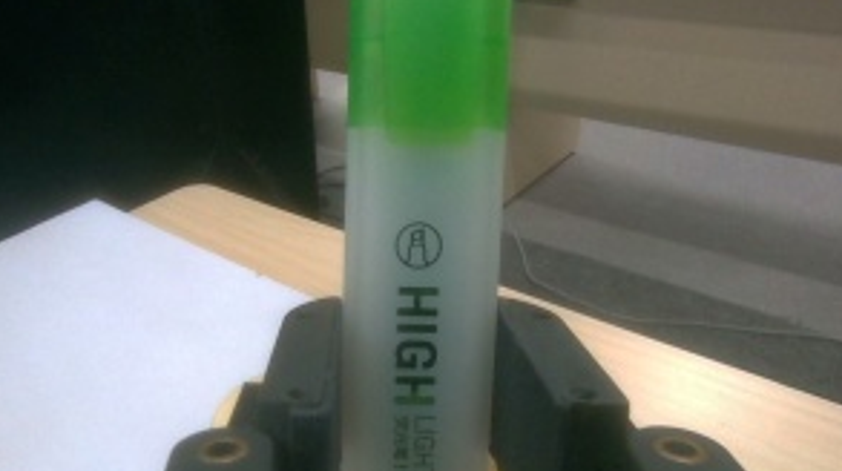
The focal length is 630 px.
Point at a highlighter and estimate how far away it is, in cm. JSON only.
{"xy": [426, 7], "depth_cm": 8.3}
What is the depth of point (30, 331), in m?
0.36
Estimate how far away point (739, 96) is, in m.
1.21
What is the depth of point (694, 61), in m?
1.22
